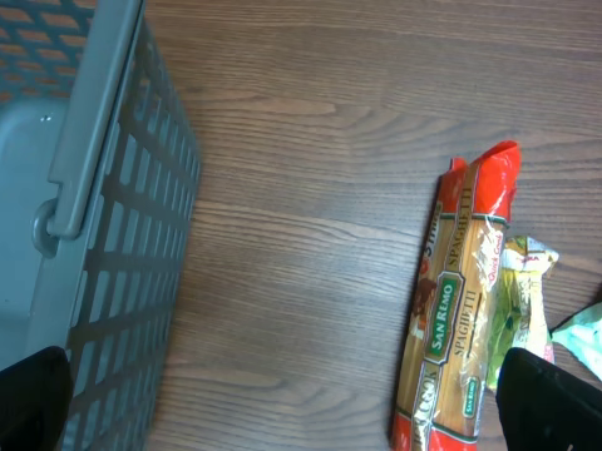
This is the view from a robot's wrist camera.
Give the depth of the spot at (98, 401) relative to the camera. Answer in a sentence.
I'd estimate 0.222 meters.
Where along the depth axis is the spot at (217, 333), counting from the camera? Tell me briefly.
Depth: 0.405 meters.
What's the straight distance from the spot at (287, 336) over to the spot at (355, 429)? Tell me briefly.
Roughly 0.108 meters.
Kindly provide the distance between the spot at (98, 401) and the spot at (299, 377). Tell me briefly.
Around 0.214 meters.
How far does the camera sit from the spot at (420, 168)? Tell me briefly.
0.423 meters, roughly.
the depth at the spot at (211, 420)? Answer in a sentence.
The depth is 0.394 meters.
depth from camera for the spot at (299, 377)
Tell me briefly.
Close to 0.398 meters.
